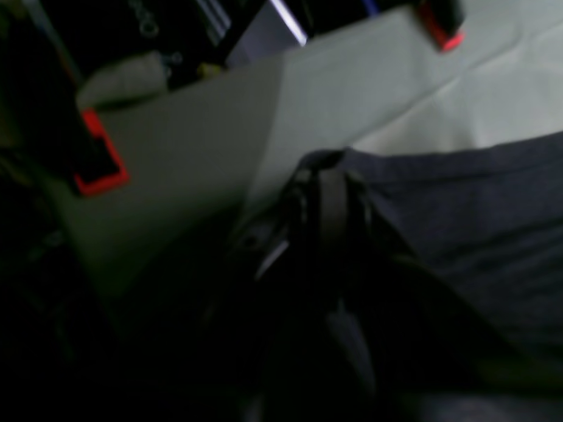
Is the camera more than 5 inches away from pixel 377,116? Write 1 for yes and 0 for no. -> 1
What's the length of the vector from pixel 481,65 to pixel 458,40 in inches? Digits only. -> 1.5
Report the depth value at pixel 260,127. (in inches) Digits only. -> 10.3
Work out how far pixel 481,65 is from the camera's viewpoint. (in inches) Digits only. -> 12.9
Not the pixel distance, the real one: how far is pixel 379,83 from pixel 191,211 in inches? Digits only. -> 7.9
